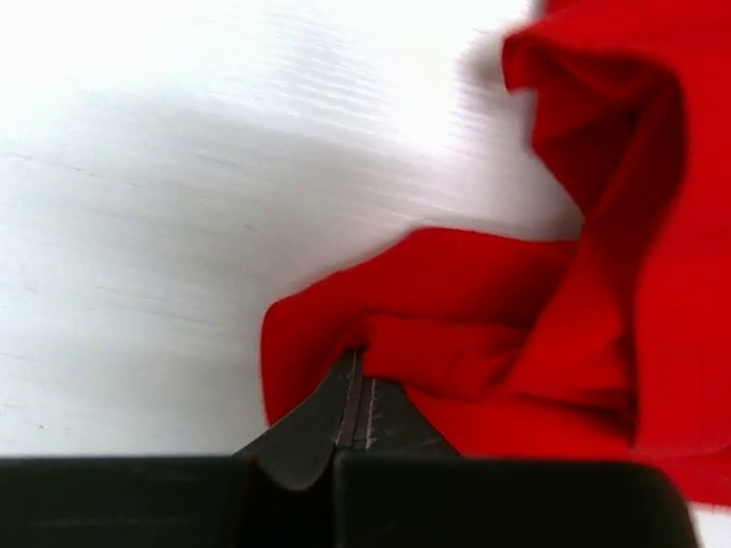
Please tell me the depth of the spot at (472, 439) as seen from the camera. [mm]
Depth: 145 millimetres.
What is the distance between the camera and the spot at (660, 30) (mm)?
Approximately 124 millimetres.
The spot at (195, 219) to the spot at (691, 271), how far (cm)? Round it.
Estimated: 13 centimetres.
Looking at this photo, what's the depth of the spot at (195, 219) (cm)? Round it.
15 centimetres, roughly.
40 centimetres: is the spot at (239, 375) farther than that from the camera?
no
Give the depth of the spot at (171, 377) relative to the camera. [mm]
Estimated at 167 millimetres.
